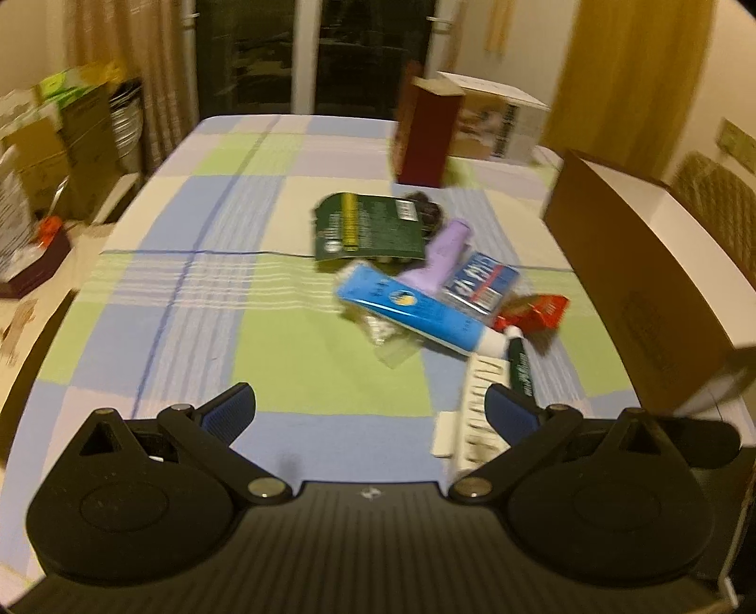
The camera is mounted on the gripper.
(1) When you look at this photo, can you tell me which of the two, the red sachet at (539,310) or the lilac bottle at (447,255), is positioned farther away from the camera that took it?
Solution: The lilac bottle.
(2) When you look at this photo, can you tell me which of the two, the green packet at (369,227) or the blue tube at (416,314), is positioned farther away from the camera that took it?
Solution: The green packet.
(3) When you look at this photo, can you tell me which of the two, the blue tissue pack at (480,281) or the dark green tube at (520,369), is positioned farther away from the camera that took it?
Solution: The blue tissue pack.
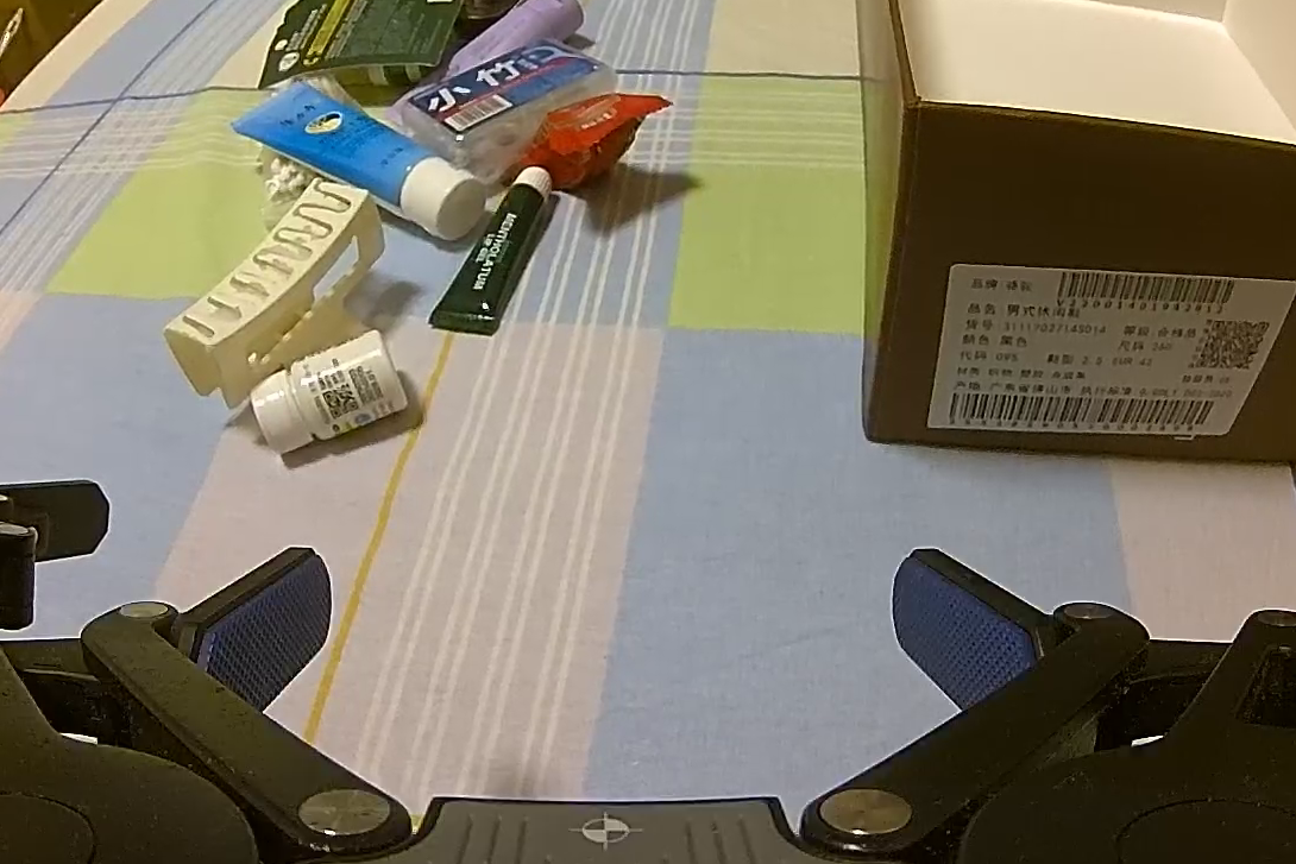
(4) When you look at this photo, can you tell me which of the two, the dark green sachet at (370,21) or the green lip-balm tube at (497,259), is positioned farther away from the camera that took it?
Solution: The dark green sachet.
(5) When you look at this photo, can you tell me which of the two, the open brown shoebox at (1143,259) or the blue tissue pack at (507,99), is positioned farther away from the camera that took it?
Solution: The blue tissue pack.
(6) When you look at this photo, can you tell me which of the two, the white pill bottle at (331,402) or the red packet at (596,128), is positioned farther away from the camera that took it?
Solution: The red packet.
